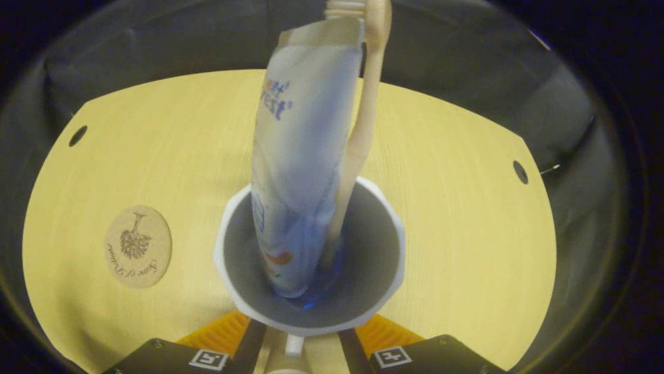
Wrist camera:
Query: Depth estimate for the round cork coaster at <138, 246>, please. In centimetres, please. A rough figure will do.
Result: 13cm
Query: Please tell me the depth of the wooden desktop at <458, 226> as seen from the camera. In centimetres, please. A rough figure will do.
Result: 21cm
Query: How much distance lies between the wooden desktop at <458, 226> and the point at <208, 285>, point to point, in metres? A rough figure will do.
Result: 0.26m
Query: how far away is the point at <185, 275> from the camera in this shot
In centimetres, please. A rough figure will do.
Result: 13cm
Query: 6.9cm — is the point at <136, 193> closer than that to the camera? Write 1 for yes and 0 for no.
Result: 0
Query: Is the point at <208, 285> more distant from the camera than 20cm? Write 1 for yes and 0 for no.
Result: 0
